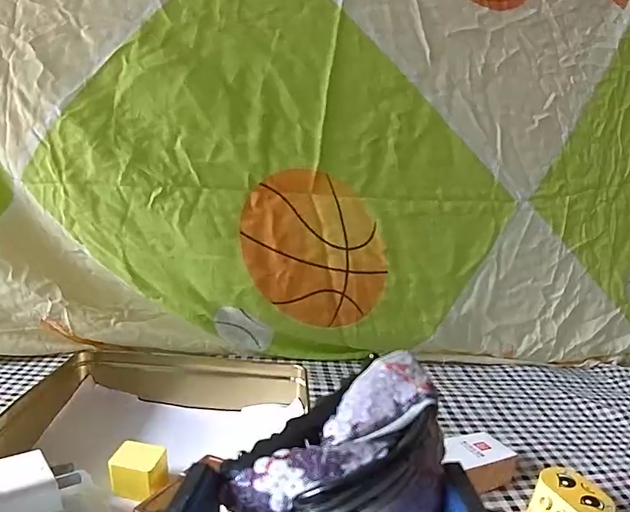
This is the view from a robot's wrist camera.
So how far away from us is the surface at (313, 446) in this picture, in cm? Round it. 10 centimetres
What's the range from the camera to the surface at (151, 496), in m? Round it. 0.20 metres
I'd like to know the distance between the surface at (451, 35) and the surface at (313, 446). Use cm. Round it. 48 centimetres
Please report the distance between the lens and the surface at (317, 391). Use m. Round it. 0.41 metres
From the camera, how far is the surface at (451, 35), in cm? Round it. 45 centimetres
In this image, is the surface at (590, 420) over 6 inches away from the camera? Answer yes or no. Yes
